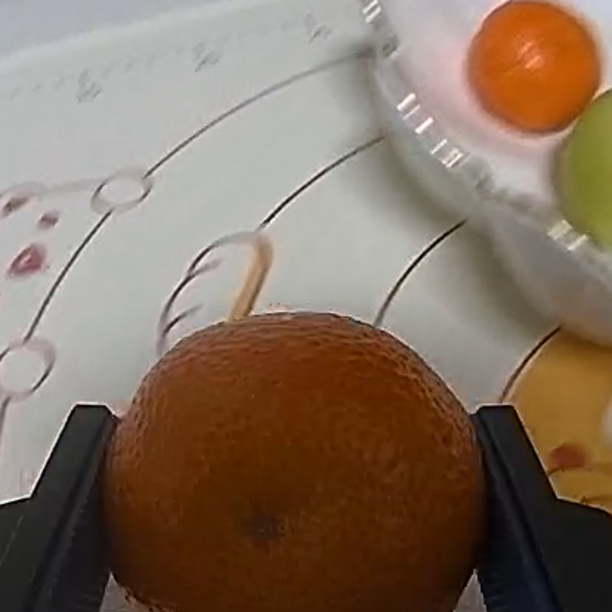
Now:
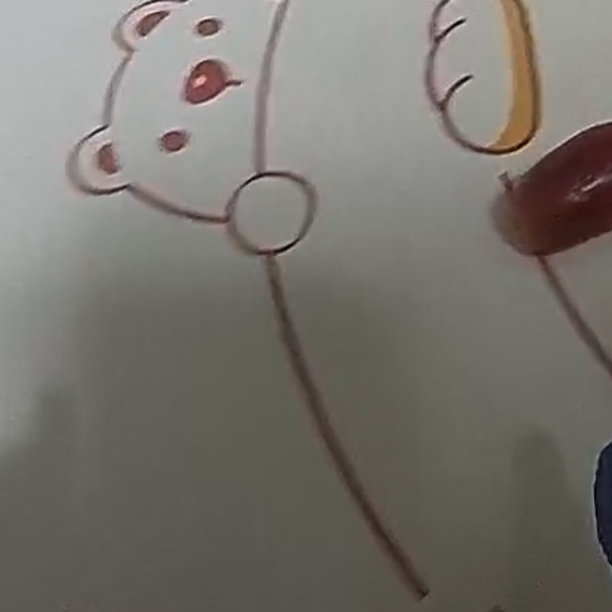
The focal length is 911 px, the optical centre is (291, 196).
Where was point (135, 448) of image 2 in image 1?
out of view
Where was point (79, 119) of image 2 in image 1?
out of view
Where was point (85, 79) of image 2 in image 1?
out of view
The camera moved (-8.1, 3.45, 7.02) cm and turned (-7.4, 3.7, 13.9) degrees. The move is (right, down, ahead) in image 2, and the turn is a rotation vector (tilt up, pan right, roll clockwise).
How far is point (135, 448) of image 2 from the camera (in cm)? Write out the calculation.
Same point in image 1: out of view, so can't triangulate
Depth by eye ≈ 15.7 cm
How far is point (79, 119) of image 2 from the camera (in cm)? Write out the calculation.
Same point in image 1: out of view, so can't triangulate
Depth by eye ≈ 21.3 cm
